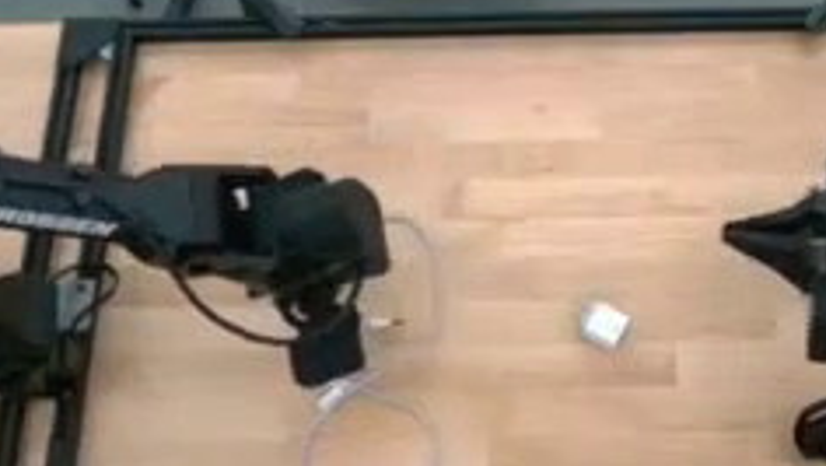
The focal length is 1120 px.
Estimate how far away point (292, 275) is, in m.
0.90
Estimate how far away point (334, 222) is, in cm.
83.2
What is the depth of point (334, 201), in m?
0.82
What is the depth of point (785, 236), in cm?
86.6
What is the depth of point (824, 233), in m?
0.88
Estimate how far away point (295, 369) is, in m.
0.93
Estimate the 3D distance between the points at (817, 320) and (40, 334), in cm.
61.1
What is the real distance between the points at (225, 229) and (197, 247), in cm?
2.3
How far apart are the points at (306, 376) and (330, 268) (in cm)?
9.4
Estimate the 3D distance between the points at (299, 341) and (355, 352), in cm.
5.0
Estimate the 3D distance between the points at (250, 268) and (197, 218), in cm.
5.7
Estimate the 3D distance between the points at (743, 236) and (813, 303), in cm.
9.3
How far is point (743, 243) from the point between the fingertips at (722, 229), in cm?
2.0
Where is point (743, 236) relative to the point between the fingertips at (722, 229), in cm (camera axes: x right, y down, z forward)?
1.4, 0.5, -1.6
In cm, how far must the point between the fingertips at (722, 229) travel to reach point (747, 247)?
2.4
